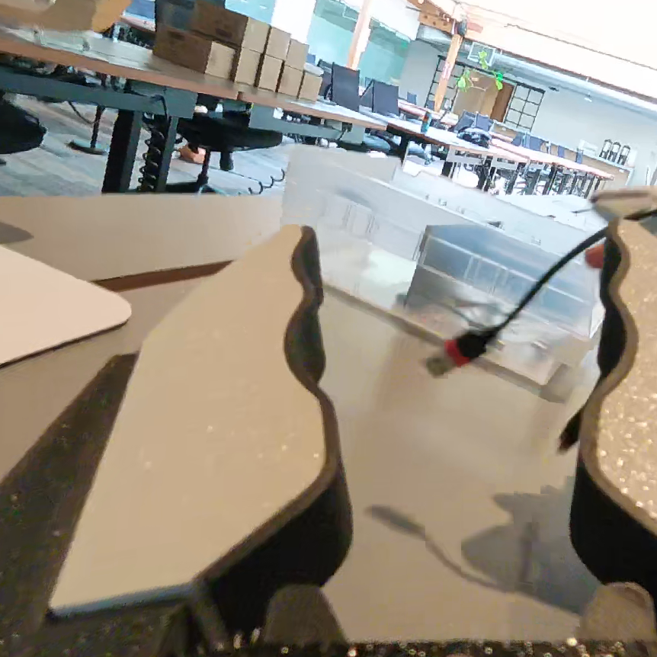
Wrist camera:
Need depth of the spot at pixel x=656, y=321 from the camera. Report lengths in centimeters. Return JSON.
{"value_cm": 8.6}

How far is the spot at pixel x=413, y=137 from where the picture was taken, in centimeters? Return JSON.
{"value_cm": 425.6}

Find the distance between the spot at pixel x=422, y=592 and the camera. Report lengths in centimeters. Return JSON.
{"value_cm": 24.2}

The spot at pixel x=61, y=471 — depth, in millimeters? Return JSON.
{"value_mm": 82}

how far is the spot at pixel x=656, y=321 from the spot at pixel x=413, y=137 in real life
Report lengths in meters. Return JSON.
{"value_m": 4.431}

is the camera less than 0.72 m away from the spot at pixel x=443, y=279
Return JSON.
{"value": true}

